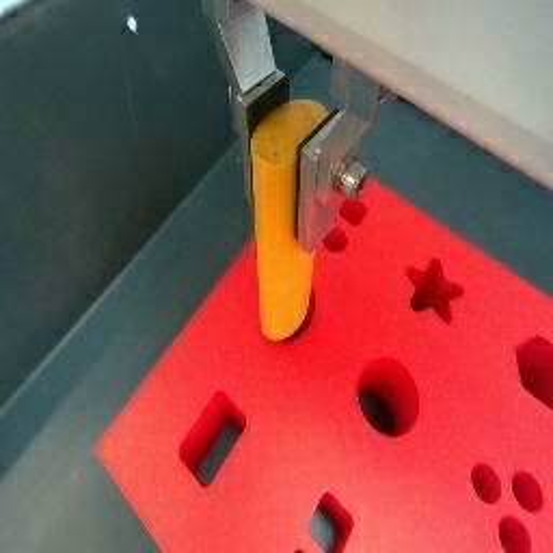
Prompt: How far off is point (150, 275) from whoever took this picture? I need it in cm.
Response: The camera is 29.2cm from point (150, 275).

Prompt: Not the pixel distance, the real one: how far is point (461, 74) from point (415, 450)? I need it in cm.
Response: approx 16.0cm

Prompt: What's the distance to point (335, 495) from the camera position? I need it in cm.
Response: It's roughly 17.3cm from the lens.

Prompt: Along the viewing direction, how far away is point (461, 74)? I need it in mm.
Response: The camera is 63mm from point (461, 74).

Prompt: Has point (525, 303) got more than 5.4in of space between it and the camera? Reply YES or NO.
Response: YES.

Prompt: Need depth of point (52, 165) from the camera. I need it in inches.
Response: Roughly 9.1in from the viewpoint.

